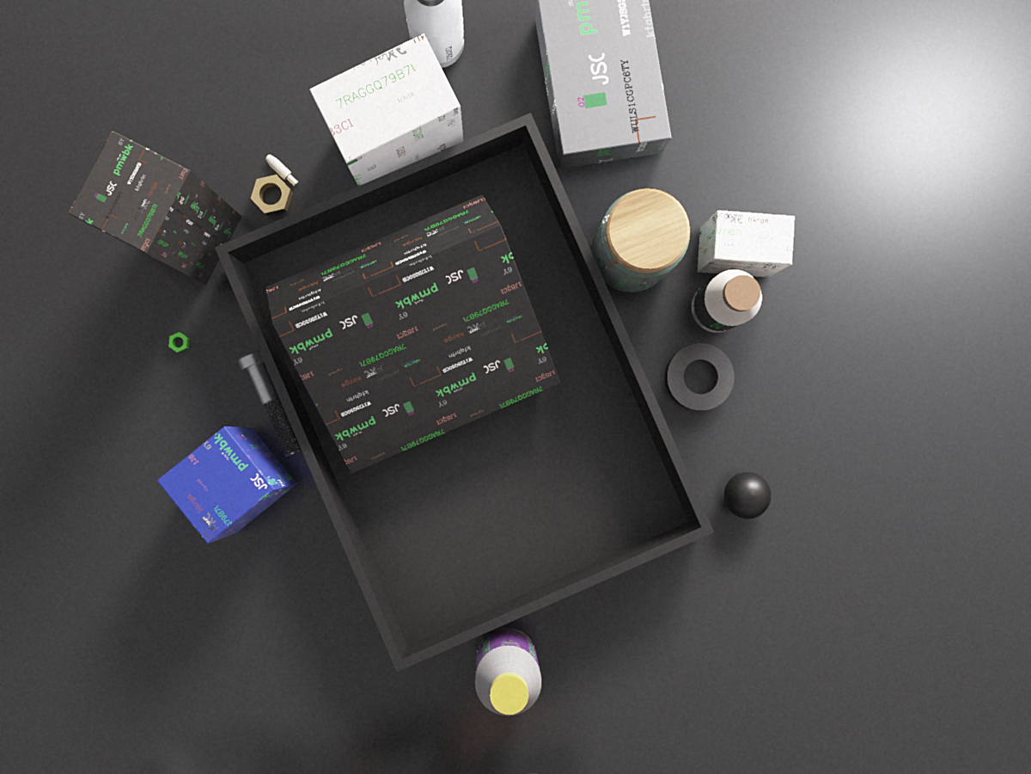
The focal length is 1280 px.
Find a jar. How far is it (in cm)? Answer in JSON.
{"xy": [640, 240], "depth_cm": 105.5}
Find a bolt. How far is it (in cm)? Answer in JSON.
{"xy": [269, 400], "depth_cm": 116.1}
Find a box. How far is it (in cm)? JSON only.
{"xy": [413, 334], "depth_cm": 106.7}
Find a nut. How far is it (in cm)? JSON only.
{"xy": [174, 338], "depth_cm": 117.5}
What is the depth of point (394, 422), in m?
1.11
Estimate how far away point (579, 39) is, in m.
1.14
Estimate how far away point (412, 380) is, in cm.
108.9
